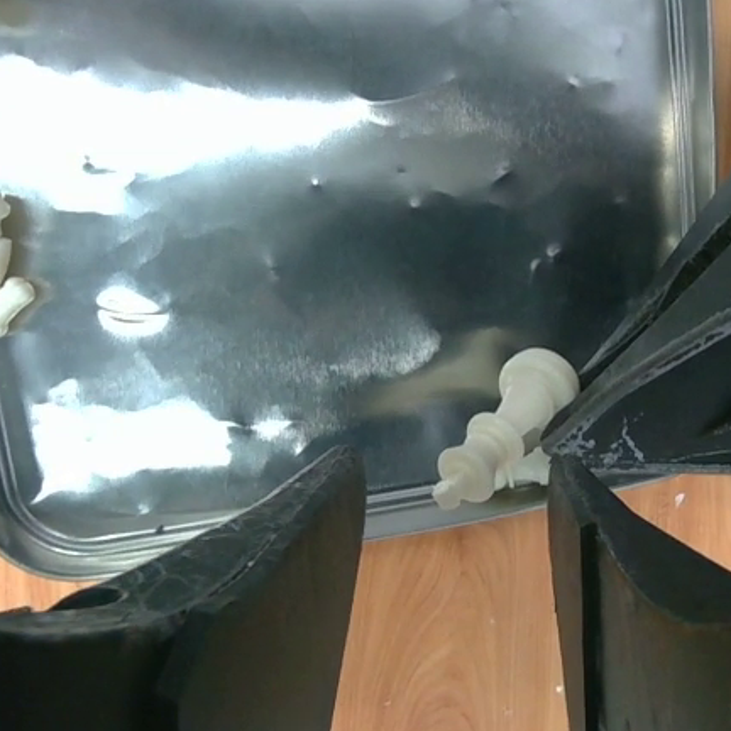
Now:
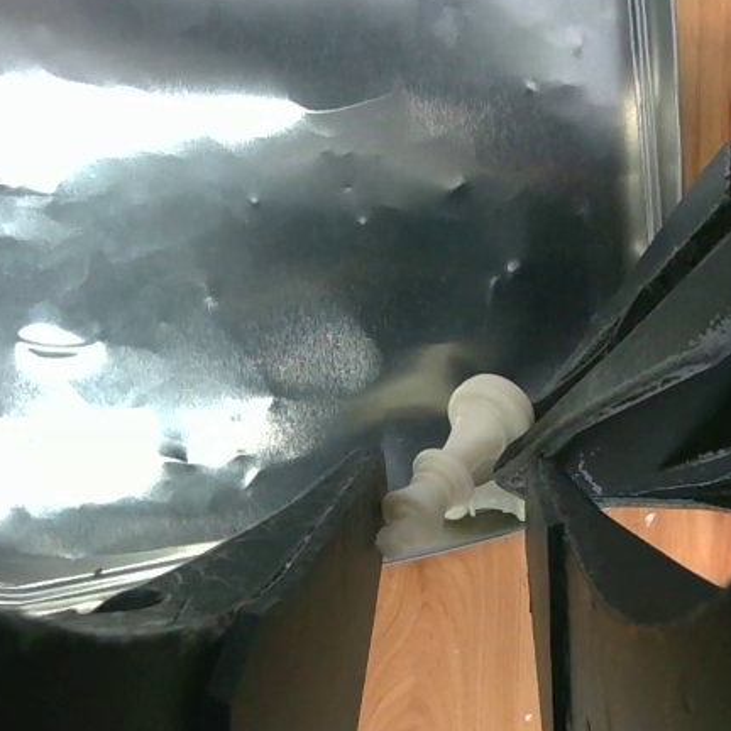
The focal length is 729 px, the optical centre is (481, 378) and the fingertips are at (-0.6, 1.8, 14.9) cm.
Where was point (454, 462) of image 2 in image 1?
[506, 426]
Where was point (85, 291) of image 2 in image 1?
[159, 264]
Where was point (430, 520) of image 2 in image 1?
[482, 479]
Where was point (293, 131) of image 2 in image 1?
[353, 119]
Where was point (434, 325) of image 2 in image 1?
[479, 304]
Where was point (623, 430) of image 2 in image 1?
[666, 394]
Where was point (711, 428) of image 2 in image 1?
out of view
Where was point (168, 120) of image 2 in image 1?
[240, 108]
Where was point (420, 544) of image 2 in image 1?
[468, 505]
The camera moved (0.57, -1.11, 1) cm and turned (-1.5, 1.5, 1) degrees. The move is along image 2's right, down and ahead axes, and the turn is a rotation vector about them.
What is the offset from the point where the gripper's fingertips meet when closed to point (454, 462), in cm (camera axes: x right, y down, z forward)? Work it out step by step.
Match in image 1: (506, 426)
Lens distortion: small
Without the rotation = (506, 426) rotated by (1.5, -1.5, -1) degrees = (488, 407)
Shift in y = 407 - 462 = -55 px
Pixels from centre = 407 - 378 = 29 px
Depth = (focal length * move down - pixels from centre * move ahead) / shift = (729 * (-1.11) - 29 * 1) / (-55) = (-809.19 - 29) / (-55) = -838.19 / (-55) = 15.2 cm
Right of the camera = (x - centre x) * depth / focal length = (454 - 481) * 15.2 / 729 = -0.6 cm
Down from the camera = (y - centre y) * depth / focal length = (462 - 378) * 15.2 / 729 = 1.8 cm
From the fingertips = (right, down, depth) - fingertips = (-0.6, 1.8, 15.2) - (-0.6, 1.8, 14.9) = (0.0, 0.0, 0.3) cm
Would closing now pinch that exact spot? yes
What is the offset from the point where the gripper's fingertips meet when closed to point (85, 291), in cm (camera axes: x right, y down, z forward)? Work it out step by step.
Match in image 1: (159, 264)
Lens distortion: small
Without the rotation = (159, 264) rotated by (1.5, -1.5, -1) degrees = (132, 249)
Shift in x = 132 - 85 = 47 px
Pixels from centre = 132 - 481 = -349 px
Depth = (focal length * move right - pixels from centre * move ahead) / shift = (729 * 0.57 - (-349) * 1) / 47 = (415.53 - (-349)) / 47 = 764.53 / 47 = 16.3 cm
Right of the camera = (x - centre x) * depth / focal length = (85 - 481) * 16.3 / 729 = -8.9 cm
Down from the camera = (y - centre y) * depth / focal length = (291 - 378) * 16.3 / 729 = -1.9 cm
From the fingertips = (right, down, depth) - fingertips = (-8.9, -1.9, 16.3) - (-0.6, 1.8, 14.9) = (-8.3, -3.7, 1.4) cm
Would closing now pinch that exact spot? no
